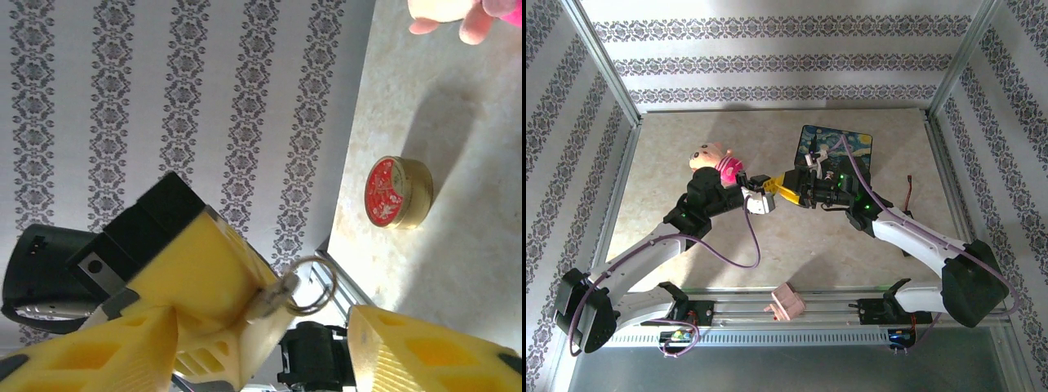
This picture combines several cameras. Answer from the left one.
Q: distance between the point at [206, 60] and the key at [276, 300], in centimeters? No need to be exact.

63

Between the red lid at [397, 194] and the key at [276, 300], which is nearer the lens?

key

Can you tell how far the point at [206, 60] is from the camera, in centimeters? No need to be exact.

63

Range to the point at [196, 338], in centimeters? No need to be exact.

10

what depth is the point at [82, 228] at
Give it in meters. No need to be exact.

0.67

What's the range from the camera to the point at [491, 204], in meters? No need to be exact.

0.32

